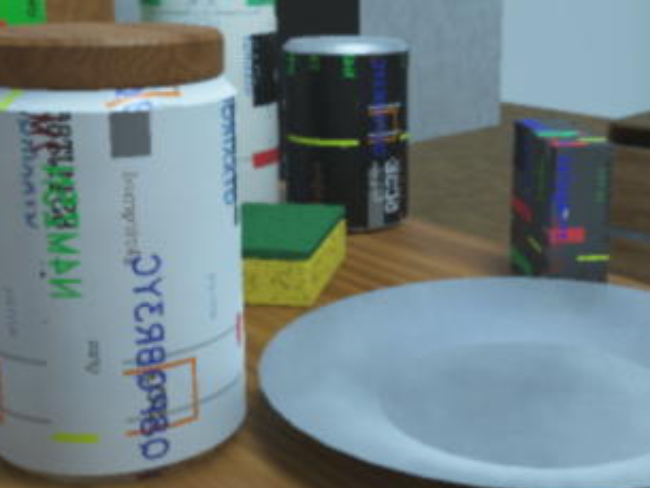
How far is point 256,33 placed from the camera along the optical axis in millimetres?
592

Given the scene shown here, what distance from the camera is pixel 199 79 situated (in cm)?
32.2

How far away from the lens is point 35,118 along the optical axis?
0.30 metres

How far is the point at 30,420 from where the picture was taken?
332 millimetres

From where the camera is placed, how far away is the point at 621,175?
1.46 meters

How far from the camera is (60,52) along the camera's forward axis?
30.1cm

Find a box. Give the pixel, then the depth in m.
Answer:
[559, 201], 0.465 m

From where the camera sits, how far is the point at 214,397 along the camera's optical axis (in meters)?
0.34

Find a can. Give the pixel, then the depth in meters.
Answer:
(348, 126), 0.599 meters

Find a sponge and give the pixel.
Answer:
(288, 252)

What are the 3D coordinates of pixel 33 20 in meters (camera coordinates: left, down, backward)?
(0.147, -0.113, -0.546)

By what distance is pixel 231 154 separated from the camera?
338 mm

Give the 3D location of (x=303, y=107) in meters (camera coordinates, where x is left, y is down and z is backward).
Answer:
(0.012, -0.078, -0.605)

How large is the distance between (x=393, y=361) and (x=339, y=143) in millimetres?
213
